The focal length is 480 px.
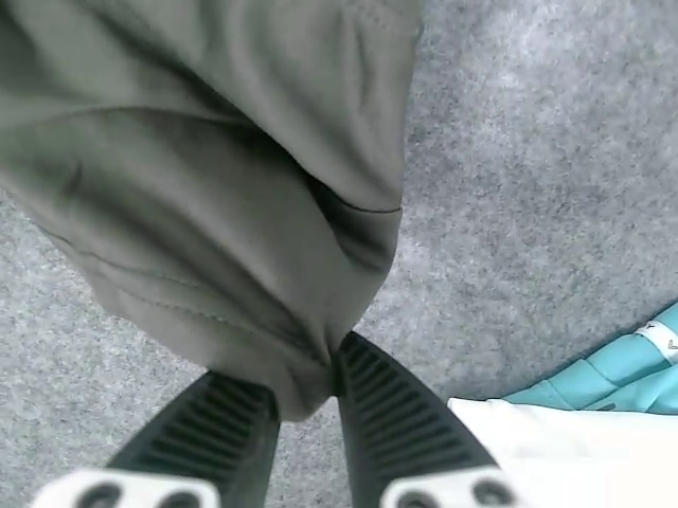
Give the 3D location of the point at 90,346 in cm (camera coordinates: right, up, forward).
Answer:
(-11.6, -4.1, 21.5)

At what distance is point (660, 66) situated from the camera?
0.193m

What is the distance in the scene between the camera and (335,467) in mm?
244

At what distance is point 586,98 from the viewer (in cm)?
19.5

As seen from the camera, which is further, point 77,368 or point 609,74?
point 77,368

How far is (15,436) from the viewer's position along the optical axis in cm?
22.7

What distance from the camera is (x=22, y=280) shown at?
0.203m

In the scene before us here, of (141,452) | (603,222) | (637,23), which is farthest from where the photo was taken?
(603,222)

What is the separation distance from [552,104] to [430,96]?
0.050 m

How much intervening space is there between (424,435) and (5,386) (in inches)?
8.49

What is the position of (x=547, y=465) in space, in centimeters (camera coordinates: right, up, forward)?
(8.4, -9.0, 20.4)

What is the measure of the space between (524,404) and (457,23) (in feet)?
0.557

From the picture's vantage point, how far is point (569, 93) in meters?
0.194

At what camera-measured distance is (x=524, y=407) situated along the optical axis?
0.722 ft

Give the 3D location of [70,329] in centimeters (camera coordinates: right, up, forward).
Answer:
(-12.3, -3.3, 21.2)

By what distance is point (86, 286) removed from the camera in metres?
0.206

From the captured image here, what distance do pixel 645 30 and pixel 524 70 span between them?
50mm

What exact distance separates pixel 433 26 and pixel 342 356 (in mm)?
134

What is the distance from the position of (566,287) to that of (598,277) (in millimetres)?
15

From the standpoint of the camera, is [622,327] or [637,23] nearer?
[637,23]

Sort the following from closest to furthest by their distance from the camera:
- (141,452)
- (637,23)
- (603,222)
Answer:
(141,452) < (637,23) < (603,222)

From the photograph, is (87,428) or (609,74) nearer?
(609,74)

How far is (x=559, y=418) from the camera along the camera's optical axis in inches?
8.47
